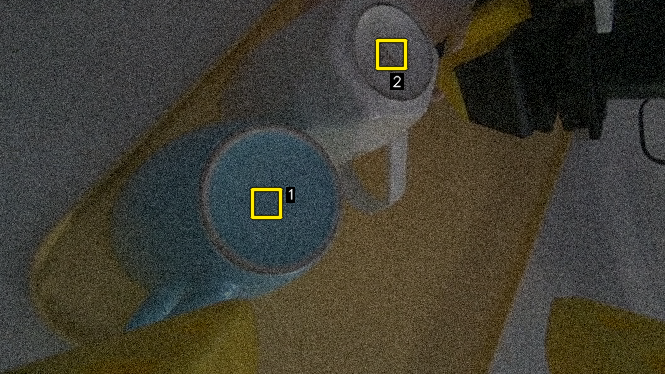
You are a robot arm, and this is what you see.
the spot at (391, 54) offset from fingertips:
0.4 centimeters left; 0.9 centimeters up; 15.1 centimeters forward
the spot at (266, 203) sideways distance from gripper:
4.9 centimeters left
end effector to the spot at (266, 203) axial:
8.6 centimeters
